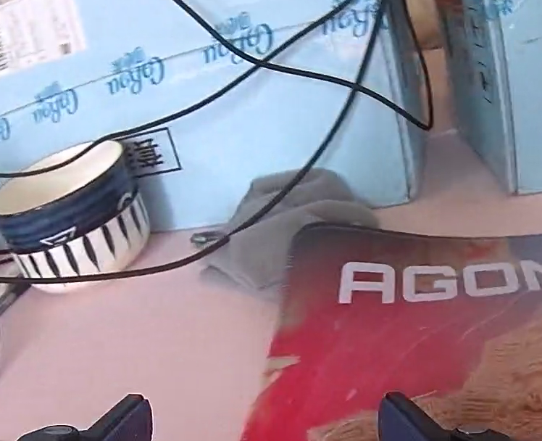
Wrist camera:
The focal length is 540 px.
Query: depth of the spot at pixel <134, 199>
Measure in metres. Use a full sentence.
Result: From the viewpoint of this photo, the spot at pixel <134, 199> is 0.391 metres away.
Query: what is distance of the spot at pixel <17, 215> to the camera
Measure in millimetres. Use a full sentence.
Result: In this image, the depth of the spot at pixel <17, 215> is roughly 341 millimetres.
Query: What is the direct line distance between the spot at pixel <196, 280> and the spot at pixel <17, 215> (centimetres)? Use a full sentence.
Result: The vector from the spot at pixel <196, 280> to the spot at pixel <17, 215> has a length of 13.2 centimetres.
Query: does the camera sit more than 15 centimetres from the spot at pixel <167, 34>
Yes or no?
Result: Yes.
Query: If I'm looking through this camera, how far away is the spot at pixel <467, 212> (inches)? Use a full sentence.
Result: Measured from the camera, the spot at pixel <467, 212> is 13.5 inches away.
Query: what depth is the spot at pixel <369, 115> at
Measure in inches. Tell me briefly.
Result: The depth of the spot at pixel <369, 115> is 13.9 inches.
